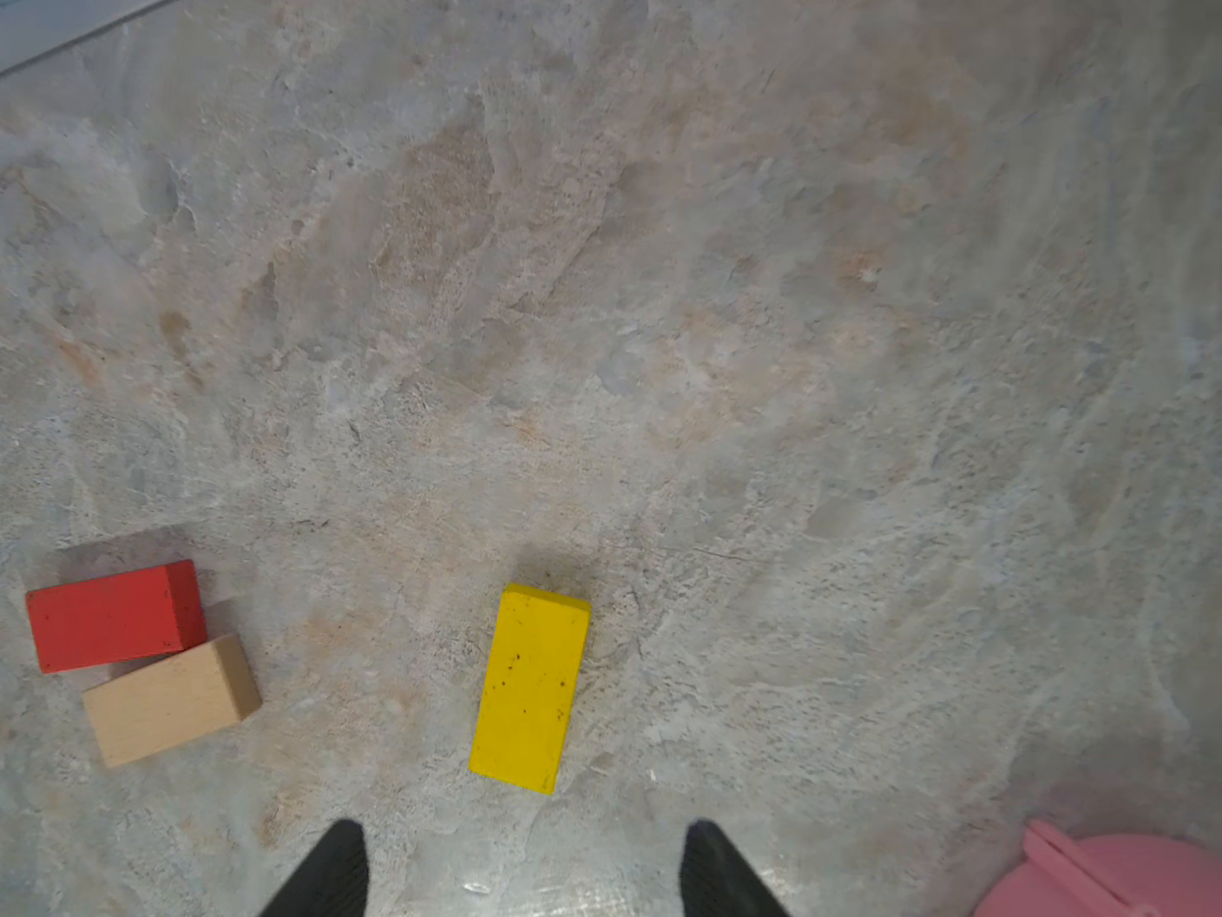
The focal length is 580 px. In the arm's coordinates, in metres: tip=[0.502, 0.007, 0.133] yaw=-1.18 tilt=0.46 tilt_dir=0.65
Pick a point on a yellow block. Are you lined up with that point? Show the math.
Yellow block: pixel (540, 638)
Going straight down, the gripper lands at: (571, 679)
Gap right in the image ≈ -0.011 m
Gap up in the image ≈ 0.013 m
Image right, in the arm's axes = (cos(yaw), sin(yaw)) = (cos(-1.18), sin(-1.18)) = (0.381, -0.925)
Image up, in the arm's axes = (-sin(yaw), cos(yaw)) = (0.925, 0.381)
Move = gap right * image right + gap up * image up = -0.011 * (0.381, -0.925) + 0.013 * (0.925, 0.381) = (0.008, 0.015) m
Goal = tip + move = (0.502, 0.007) + (0.008, 0.015) = (0.510, 0.022) m
Length of the move = sqrt(0.008^2 + 0.015^2) = 0.017 m
Lined up (within 0.02 m)? 0.017 < 0.02, so yes
